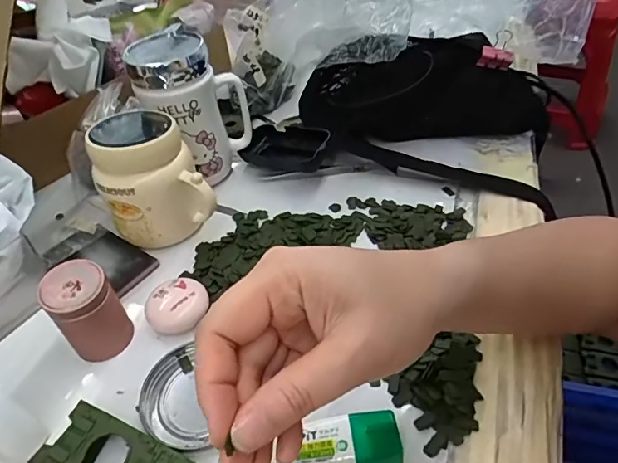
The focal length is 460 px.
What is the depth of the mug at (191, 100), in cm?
46.3
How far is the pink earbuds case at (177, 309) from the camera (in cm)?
36.8
